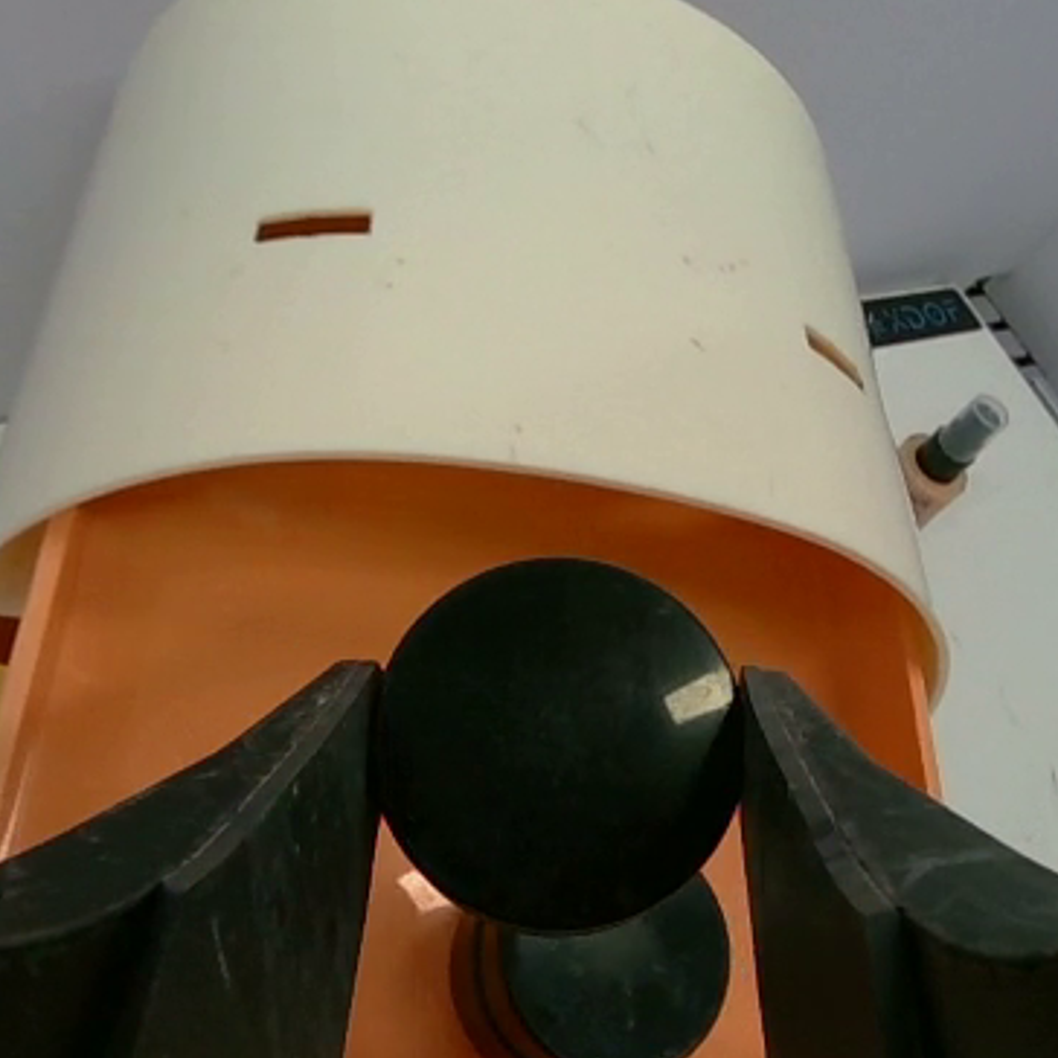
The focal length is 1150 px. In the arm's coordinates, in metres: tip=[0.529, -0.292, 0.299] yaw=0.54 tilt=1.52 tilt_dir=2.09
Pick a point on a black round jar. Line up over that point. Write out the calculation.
Black round jar: pixel (559, 745)
Going straight down, the gripper lands at: (562, 694)
Gap right in the picture ~ -0.003 m
Gap up in the picture ~ -0.013 m
Picture right, in the arm's axes = (cos(yaw), sin(yaw)) = (cos(0.54), sin(0.54)) = (0.858, 0.514)
Picture up, in the arm's axes = (-sin(yaw), cos(yaw)) = (-0.514, 0.858)
Move = gap right * picture right + gap up * picture up = -0.003 * (0.858, 0.514) + (-0.013) * (-0.514, 0.858) = (0.004, -0.013) m
New position = tip + move = (0.529, -0.292) + (0.004, -0.013) = (0.533, -0.305) m
Length of the move = sqrt(0.004**2 + (-0.013)**2) = 0.014 m
Lined up to begin with (within 0.02 m)? 0.014 < 0.02, so yes
